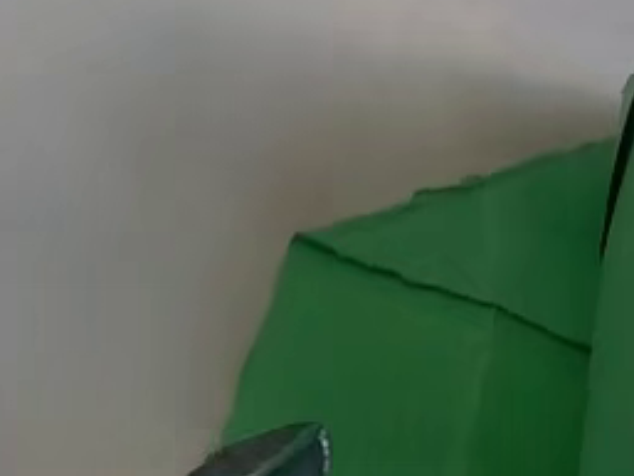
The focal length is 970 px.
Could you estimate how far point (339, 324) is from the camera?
14.7 cm

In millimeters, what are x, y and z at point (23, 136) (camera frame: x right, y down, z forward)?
(-42, -14, 153)

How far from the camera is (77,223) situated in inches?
5.79

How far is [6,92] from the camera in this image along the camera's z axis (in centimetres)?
15.7

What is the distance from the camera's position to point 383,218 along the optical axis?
0.159m

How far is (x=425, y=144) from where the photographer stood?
0.175 m

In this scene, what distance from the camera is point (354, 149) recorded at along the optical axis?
0.170 metres

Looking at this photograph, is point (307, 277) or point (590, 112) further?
point (590, 112)

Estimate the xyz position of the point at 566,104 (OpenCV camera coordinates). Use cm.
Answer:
(4.9, -2.6, 19.0)

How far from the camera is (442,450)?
0.134 meters

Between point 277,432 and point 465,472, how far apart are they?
0.031 m

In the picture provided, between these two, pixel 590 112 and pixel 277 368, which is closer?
pixel 277 368

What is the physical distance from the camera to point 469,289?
0.149 m

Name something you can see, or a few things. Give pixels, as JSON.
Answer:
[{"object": "fin", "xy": [622, 400]}]

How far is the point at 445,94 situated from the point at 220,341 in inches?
2.74

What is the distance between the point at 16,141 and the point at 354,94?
5.7 centimetres

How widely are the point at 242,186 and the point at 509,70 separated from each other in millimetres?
65
